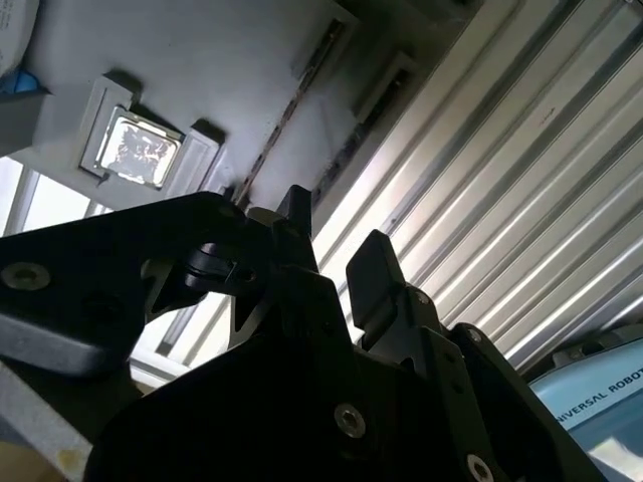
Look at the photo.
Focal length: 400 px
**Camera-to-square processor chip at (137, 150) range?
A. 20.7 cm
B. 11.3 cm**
A

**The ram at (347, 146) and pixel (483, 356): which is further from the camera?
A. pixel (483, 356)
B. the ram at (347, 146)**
B

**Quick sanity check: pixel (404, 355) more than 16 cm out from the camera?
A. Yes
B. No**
B

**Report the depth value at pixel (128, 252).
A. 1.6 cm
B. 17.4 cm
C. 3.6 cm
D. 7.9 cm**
D

